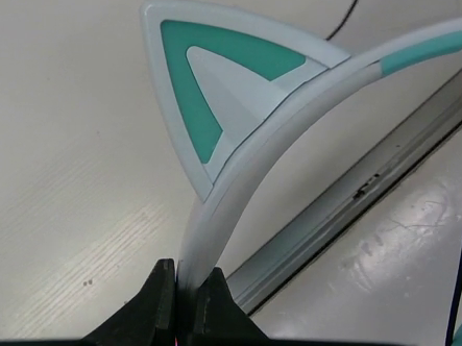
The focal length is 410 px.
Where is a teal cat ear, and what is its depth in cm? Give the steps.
Location: (225, 65)
Endpoints: (149, 1), (266, 118)
Size in the image = √((266 − 149)² + (118 − 1)²) = 165 px
True size ≈ 3.9 cm
Distance = focal length × true size / size in the image = 410 × 3.9 / 165 = 9.7 cm
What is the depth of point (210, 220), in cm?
11.4
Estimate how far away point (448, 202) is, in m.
0.40
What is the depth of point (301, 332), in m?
0.39
